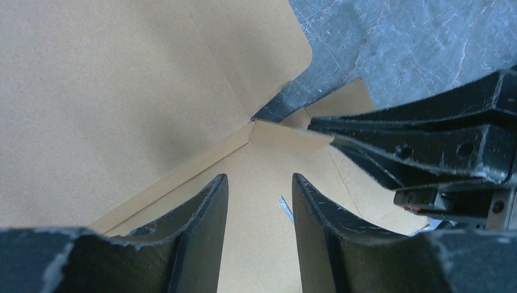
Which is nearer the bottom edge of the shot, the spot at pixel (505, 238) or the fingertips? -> The spot at pixel (505, 238) is closer to the bottom edge than the fingertips.
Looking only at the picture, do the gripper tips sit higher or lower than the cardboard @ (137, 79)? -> In the picture, the gripper tips appear lower than the cardboard @ (137, 79).
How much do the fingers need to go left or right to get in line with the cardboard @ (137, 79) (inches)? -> With respect to the gripper tips, the lateral displacement of the cardboard @ (137, 79) is 2.8 inches left.
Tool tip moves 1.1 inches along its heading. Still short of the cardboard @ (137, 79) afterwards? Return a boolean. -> true
